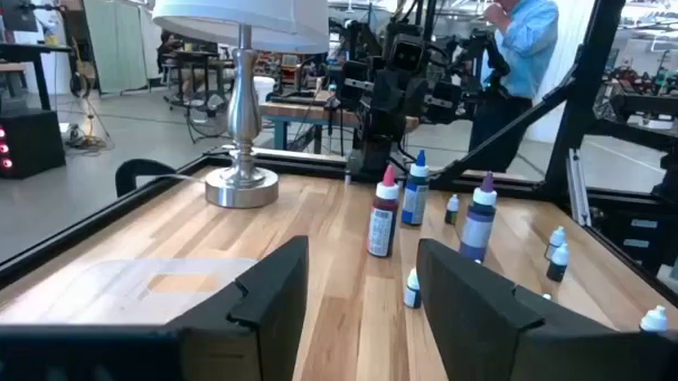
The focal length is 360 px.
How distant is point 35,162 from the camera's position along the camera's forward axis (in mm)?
3144

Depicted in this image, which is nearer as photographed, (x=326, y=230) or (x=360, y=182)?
(x=326, y=230)

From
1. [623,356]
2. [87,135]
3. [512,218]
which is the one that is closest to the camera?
[623,356]

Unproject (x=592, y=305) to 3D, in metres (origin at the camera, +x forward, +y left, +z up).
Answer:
(0.423, -0.298, -0.136)

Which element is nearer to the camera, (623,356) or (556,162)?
(623,356)

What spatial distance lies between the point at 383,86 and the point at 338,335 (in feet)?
1.222

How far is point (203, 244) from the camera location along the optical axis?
0.483 m

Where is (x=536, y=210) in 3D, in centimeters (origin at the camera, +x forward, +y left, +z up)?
(70.7, -38.6, -4.0)

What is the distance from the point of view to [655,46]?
12.674ft

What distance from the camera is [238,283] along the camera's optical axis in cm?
7.5

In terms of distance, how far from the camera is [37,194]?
273.9 cm

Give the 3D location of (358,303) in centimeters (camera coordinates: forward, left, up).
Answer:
(39.2, -2.1, -12.3)

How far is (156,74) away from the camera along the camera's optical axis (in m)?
4.879

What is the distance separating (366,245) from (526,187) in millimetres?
460

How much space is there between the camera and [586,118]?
0.688 m

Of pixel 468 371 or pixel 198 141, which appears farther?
pixel 198 141

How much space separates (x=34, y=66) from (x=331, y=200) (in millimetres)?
4380

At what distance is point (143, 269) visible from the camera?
0.417 meters

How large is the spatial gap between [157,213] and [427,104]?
458 millimetres

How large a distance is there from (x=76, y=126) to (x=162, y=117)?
0.990 m

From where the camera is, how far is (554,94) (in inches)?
26.96

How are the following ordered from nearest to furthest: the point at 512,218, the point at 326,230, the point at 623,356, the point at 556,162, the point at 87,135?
the point at 623,356, the point at 326,230, the point at 512,218, the point at 556,162, the point at 87,135

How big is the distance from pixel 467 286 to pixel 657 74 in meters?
5.277
